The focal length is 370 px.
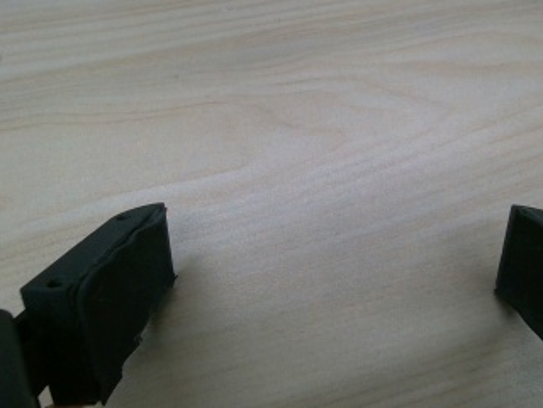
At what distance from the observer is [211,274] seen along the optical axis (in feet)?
0.332

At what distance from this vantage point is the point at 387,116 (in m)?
0.121

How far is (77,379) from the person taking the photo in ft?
0.208

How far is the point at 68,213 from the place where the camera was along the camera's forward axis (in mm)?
113

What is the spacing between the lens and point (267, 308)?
0.096 m

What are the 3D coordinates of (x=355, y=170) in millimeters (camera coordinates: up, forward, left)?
(10, 112, -26)

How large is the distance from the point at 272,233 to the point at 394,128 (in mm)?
54

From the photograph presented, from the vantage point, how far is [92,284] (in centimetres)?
6.4

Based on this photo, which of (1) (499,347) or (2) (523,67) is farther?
(2) (523,67)

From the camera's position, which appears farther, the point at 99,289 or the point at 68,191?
the point at 68,191

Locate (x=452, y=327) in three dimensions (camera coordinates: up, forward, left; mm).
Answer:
(-31, 90, -46)

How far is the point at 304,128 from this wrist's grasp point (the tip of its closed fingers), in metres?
0.035

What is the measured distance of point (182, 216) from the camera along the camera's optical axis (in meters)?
0.110

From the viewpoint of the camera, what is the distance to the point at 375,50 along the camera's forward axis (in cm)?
13.6

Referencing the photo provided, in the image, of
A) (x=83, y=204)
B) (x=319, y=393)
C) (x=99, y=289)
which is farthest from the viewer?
(x=83, y=204)

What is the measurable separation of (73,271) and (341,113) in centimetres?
9.2

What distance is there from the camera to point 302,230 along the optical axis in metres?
0.105

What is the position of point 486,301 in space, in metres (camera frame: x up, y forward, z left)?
(-0.026, 0.092, -0.056)

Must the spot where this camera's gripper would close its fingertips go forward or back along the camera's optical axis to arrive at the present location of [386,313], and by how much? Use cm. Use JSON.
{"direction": "back", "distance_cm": 2.0}

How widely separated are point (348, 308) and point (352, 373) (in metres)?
0.015

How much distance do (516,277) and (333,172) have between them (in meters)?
0.057

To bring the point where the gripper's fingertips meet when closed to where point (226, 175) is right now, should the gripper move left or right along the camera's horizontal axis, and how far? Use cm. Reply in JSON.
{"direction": "left", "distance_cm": 3.3}

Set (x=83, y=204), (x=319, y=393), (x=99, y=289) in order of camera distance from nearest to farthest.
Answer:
1. (x=99, y=289)
2. (x=319, y=393)
3. (x=83, y=204)

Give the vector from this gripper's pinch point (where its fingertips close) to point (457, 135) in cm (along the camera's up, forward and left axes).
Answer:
(3.0, 0.4, -4.2)

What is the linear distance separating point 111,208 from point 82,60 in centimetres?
6.7

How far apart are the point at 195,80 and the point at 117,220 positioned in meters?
0.071

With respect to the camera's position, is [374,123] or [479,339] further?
[374,123]
